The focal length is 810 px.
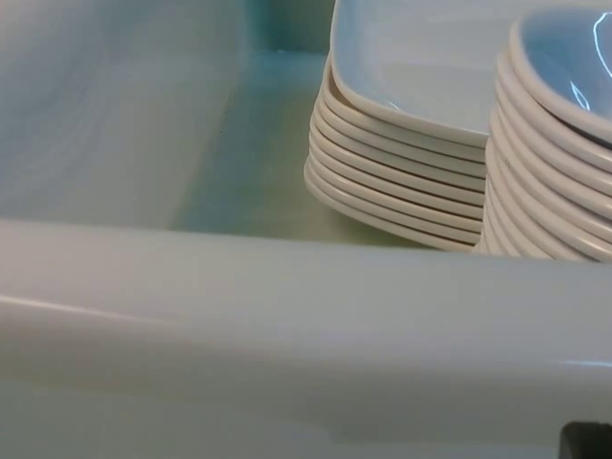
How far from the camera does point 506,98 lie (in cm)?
23.1

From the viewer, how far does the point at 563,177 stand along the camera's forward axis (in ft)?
0.683

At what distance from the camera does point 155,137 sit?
16.29 inches

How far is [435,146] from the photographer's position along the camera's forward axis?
13.11 inches

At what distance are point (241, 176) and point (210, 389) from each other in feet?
1.162

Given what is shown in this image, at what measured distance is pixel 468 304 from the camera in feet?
0.425

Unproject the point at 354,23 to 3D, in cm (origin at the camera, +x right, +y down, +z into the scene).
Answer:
(2.8, -11.8, 47.4)

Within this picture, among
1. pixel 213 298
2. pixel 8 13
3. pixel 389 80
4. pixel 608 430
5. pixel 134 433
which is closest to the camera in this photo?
pixel 608 430

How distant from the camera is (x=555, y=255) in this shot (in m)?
0.216

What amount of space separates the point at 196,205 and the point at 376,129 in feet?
0.483

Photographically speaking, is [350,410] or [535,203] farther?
[535,203]

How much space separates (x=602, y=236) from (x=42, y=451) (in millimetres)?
145

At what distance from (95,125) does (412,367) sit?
0.248m

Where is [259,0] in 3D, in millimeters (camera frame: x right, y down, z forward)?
(-32, -160, 583)

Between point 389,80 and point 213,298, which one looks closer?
point 213,298

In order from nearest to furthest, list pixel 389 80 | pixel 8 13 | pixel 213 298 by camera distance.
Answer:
1. pixel 213 298
2. pixel 8 13
3. pixel 389 80

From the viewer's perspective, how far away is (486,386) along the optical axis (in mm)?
120

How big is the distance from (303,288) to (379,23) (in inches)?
15.23

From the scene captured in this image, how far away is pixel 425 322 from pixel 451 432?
0.018 m

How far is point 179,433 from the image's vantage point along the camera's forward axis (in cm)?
17.7

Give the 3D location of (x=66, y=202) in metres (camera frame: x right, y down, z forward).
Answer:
(-0.089, -0.010, 0.319)

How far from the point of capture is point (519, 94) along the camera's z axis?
221 mm
